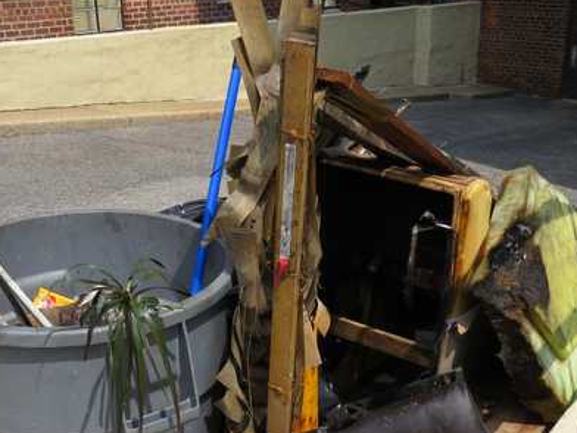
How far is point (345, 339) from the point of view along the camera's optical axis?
2841 mm

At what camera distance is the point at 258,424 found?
7.34 ft

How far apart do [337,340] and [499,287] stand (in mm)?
827

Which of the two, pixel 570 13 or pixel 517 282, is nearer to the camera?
pixel 517 282

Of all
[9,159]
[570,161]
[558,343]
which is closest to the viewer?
[558,343]

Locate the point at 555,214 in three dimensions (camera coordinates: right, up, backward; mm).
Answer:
(914, 7, -2671)

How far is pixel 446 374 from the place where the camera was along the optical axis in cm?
219

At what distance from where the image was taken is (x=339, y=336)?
8.87 feet

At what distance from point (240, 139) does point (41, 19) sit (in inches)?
146

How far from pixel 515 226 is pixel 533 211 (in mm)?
118

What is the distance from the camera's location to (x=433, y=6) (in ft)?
50.5

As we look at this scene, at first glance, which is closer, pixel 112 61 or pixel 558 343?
pixel 558 343

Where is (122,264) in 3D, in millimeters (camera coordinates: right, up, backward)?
(-549, -160, -2611)

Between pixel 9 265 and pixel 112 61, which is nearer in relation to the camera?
pixel 9 265

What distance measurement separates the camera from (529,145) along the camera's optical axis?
426 inches

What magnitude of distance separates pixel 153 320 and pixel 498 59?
15.4 m

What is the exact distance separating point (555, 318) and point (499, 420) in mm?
440

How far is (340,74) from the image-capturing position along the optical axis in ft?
6.60

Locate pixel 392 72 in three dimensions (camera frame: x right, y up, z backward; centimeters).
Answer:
(200, 275, -1522)

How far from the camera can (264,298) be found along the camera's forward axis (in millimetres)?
2098

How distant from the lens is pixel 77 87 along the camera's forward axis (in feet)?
33.4

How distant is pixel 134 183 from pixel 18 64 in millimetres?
3409

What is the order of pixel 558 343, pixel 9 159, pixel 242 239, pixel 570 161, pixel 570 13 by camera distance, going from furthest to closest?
pixel 570 13 > pixel 570 161 > pixel 9 159 > pixel 558 343 > pixel 242 239
